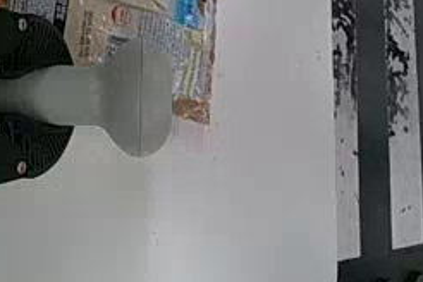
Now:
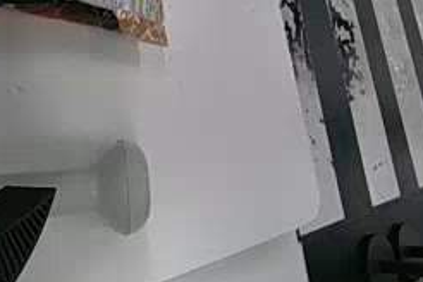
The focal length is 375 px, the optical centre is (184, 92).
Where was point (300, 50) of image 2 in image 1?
[346, 77]
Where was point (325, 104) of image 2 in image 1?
[363, 135]
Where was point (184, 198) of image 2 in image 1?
[199, 277]
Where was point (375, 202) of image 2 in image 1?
[396, 245]
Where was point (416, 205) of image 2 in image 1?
out of view
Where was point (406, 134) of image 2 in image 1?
out of view
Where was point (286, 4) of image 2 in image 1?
[341, 27]
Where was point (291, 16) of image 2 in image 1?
[344, 40]
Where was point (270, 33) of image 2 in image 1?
[318, 102]
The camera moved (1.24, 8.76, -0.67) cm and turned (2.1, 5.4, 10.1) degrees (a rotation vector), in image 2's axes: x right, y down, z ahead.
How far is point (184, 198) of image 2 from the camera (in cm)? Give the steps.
In image 1: (199, 277)
Lens distortion: small
Corrected for the turn = (199, 277) rotated by (-2.1, -5.4, -10.1) degrees = (198, 291)
Disparity in y = 291 - 198 = 93 px
Pixels from centre = 291 - 92 = 199 px
Depth = (focal length * move down - pixels from centre * move ahead) / disparity = (375 * 8.76 - 199 * (-0.67)) / 93 = (3285 - (-133.33)) / 93 = 3418.33 / 93 = 36.8 cm
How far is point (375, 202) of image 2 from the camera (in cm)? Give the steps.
In image 1: (396, 245)
Lens distortion: small
Corrected for the turn = (396, 245) rotated by (-2.1, -5.4, -10.1) degrees = (378, 218)
Disparity in y = 218 - 202 = 16 px
Pixels from centre = 218 - 92 = 126 px
Depth = (focal length * move down - pixels from centre * move ahead) / disparity = (375 * 8.76 - 126 * (-0.67)) / 16 = (3285 - (-84.42)) / 16 = 3369.42 / 16 = 210.6 cm
